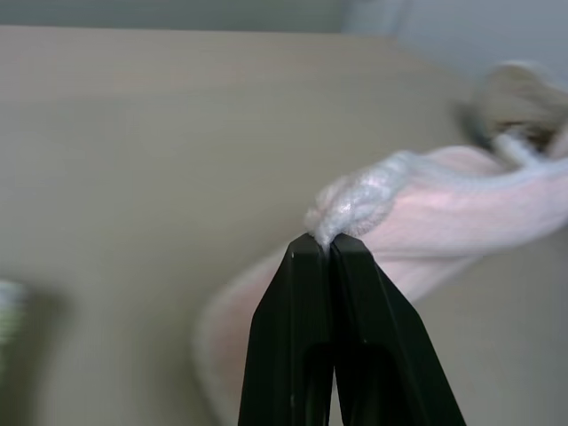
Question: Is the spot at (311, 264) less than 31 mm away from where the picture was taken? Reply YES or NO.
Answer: NO

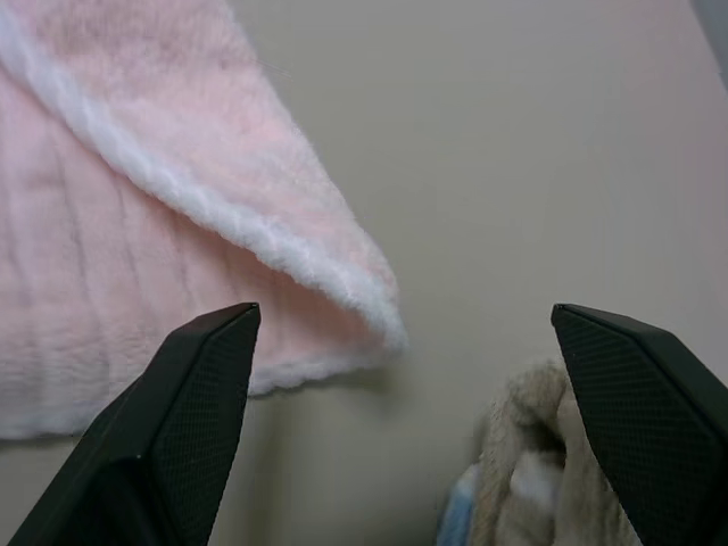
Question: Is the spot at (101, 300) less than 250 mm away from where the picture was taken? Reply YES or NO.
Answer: YES

